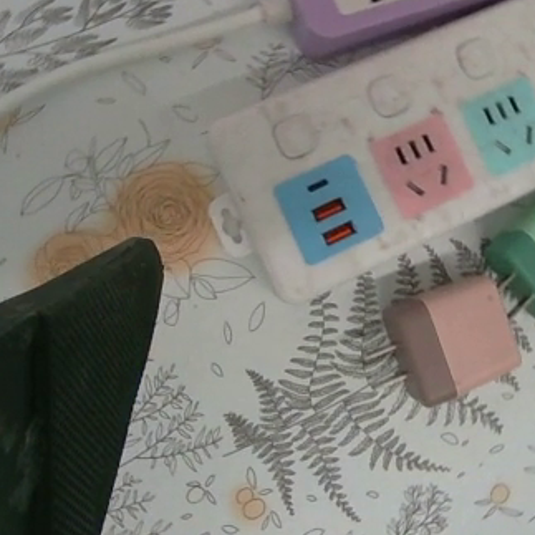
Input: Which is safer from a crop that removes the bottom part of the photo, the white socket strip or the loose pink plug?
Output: the white socket strip
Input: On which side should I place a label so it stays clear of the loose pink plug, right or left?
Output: left
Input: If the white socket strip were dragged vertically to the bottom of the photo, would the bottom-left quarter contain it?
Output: no
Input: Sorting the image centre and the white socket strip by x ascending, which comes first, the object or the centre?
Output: the centre
